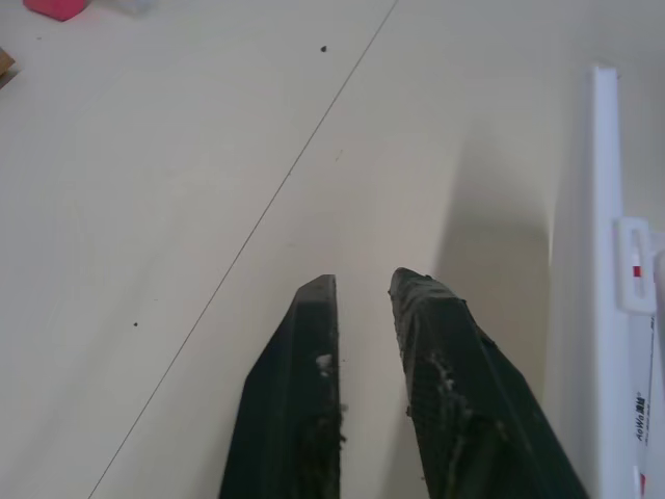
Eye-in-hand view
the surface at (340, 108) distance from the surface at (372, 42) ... 8.8 centimeters.
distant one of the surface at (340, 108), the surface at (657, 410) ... The surface at (340, 108).
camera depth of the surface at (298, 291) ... 8.7 centimeters.
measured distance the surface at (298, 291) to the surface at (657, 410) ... 18.2 centimeters.
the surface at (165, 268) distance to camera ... 22.8 centimeters.
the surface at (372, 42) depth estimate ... 33.9 centimeters.
